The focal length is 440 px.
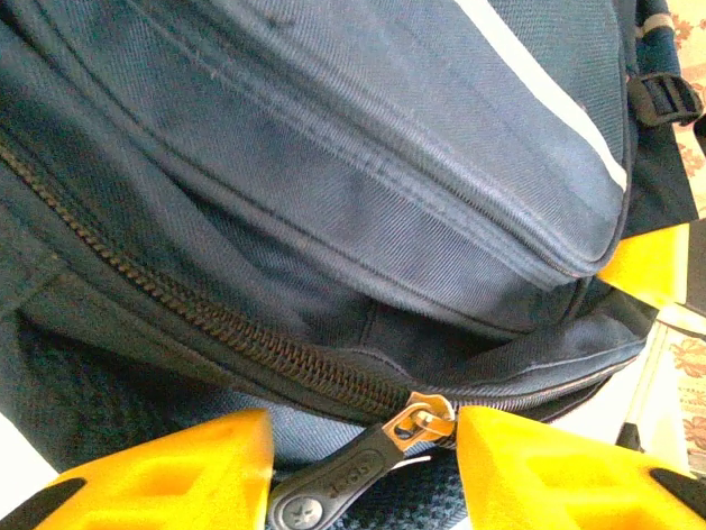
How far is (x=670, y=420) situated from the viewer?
0.583 m

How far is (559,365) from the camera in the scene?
0.139 metres

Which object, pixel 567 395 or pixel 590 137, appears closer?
pixel 567 395

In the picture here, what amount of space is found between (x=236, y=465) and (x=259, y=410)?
0.062ft

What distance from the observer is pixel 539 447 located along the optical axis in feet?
0.234

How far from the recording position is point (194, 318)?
0.084 m

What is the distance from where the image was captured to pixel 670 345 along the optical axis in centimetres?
58.7

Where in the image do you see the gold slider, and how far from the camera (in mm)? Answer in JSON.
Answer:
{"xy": [427, 421], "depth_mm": 91}

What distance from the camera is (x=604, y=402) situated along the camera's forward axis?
40.8cm

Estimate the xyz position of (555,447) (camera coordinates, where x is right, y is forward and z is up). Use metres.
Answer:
(0.033, 0.071, -0.030)

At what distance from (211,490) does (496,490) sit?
0.136ft

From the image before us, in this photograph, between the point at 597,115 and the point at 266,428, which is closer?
the point at 266,428

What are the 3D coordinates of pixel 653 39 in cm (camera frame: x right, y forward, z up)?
(19.1, 27.3, 14.3)

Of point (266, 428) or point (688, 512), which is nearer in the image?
point (688, 512)

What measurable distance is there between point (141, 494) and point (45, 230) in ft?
0.160

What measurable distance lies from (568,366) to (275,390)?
0.330ft

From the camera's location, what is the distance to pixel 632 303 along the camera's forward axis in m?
0.201

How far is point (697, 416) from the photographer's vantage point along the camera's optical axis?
61.2cm
